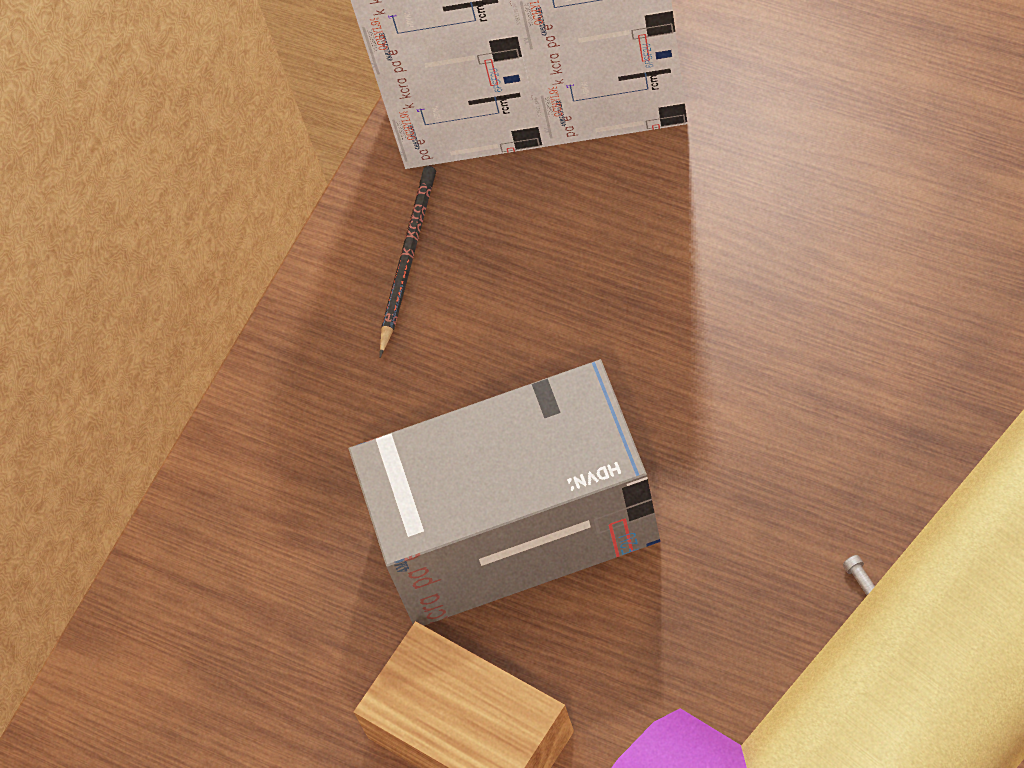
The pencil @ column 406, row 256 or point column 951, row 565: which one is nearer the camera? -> Point column 951, row 565
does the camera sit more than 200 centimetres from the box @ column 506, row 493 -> No
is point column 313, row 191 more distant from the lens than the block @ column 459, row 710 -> Yes
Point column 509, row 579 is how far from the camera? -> 112.4 centimetres
